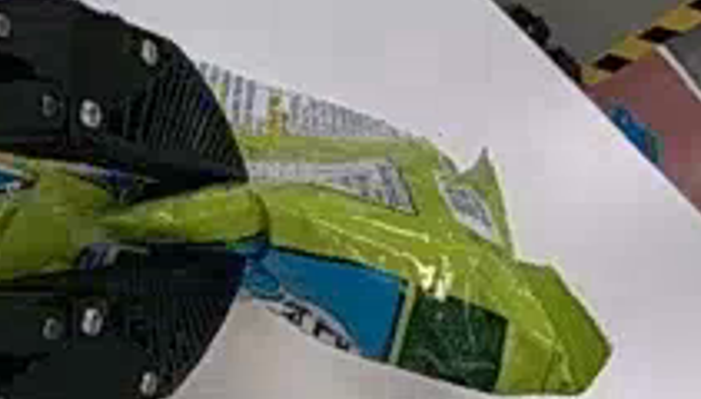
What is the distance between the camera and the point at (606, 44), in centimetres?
That's 230.8 cm.
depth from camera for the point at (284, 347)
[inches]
The point at (284, 347) sits about 13.5 in away.
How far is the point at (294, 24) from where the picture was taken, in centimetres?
Looks like 43.6 cm.
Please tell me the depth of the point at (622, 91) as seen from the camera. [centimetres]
It's about 271.4 cm away.
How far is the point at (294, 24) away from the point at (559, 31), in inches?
Best guess: 81.9 in.
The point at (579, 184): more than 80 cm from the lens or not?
No
